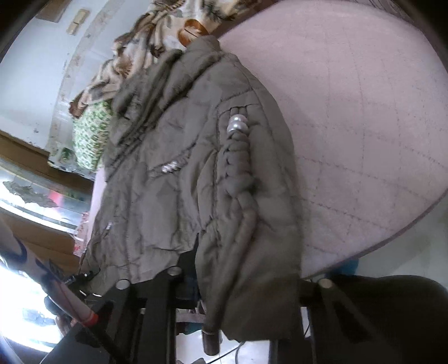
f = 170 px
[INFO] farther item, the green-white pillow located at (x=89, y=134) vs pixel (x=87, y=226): pixel (x=87, y=226)
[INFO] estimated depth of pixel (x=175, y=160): 19.2 cm
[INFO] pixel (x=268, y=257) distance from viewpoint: 7.4 cm
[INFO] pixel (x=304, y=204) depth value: 11.9 cm
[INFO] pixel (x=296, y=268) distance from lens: 7.2 cm
